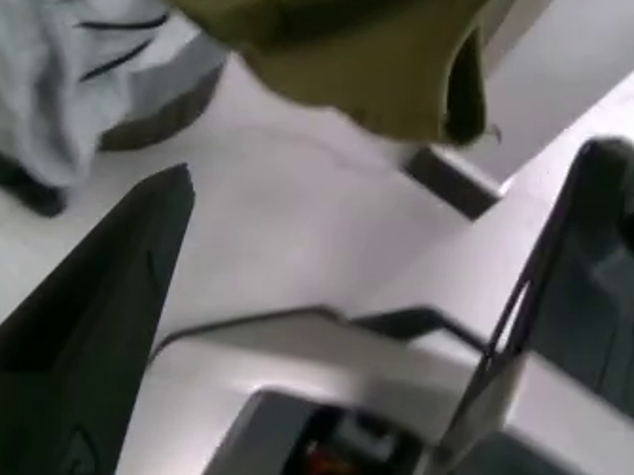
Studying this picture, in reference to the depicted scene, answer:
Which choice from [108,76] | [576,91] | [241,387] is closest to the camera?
[108,76]

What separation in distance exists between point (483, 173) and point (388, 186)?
0.157m

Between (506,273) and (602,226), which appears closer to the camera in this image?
(602,226)

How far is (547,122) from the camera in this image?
76.5 cm

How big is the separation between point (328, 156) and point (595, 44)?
0.444m

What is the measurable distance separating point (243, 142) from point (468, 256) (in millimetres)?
397

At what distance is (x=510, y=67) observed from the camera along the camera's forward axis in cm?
72.7

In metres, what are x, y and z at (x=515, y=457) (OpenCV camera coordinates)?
(0.120, 0.132, 0.365)

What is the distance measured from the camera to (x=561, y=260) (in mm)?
425

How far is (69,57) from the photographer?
0.436 m

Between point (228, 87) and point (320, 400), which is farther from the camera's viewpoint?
point (228, 87)

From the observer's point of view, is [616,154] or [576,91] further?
[576,91]

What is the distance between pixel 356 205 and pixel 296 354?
0.412 meters

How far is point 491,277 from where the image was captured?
968mm

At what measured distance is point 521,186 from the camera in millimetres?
1043

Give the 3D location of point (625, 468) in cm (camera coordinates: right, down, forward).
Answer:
(19.3, 14.5, 37.2)

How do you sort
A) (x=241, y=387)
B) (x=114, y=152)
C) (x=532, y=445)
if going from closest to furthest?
(x=532, y=445) < (x=241, y=387) < (x=114, y=152)

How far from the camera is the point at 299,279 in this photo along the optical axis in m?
0.886

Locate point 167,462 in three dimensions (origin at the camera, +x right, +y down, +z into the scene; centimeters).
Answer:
(-12.1, 18.5, 52.9)

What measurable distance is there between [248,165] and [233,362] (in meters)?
0.424

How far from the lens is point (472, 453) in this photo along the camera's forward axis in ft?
1.230

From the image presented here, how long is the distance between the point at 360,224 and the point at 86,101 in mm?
522

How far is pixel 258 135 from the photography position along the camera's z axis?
950 millimetres
